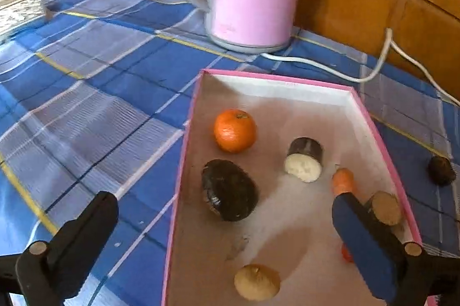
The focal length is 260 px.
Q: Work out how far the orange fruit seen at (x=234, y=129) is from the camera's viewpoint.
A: 21.7 cm.
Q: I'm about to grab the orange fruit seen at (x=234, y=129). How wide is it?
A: 3.7 cm.
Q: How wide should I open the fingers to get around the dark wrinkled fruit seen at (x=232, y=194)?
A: 4.8 cm.
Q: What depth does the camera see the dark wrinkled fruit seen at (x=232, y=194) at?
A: 17.0 cm.
